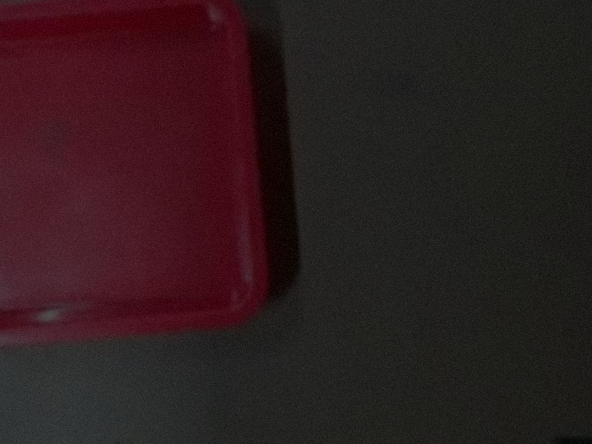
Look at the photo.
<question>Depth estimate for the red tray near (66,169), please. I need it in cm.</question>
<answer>61.4 centimeters</answer>
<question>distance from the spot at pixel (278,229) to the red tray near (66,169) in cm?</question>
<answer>17.8 centimeters</answer>
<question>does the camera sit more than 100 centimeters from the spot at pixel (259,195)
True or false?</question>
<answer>false</answer>
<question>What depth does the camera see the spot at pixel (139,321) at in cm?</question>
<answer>59.0 centimeters</answer>
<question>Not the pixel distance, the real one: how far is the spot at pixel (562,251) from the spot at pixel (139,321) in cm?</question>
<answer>34.5 centimeters</answer>
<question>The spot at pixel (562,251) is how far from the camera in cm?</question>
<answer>57.9 centimeters</answer>
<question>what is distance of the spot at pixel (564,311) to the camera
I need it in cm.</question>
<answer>58.3 centimeters</answer>
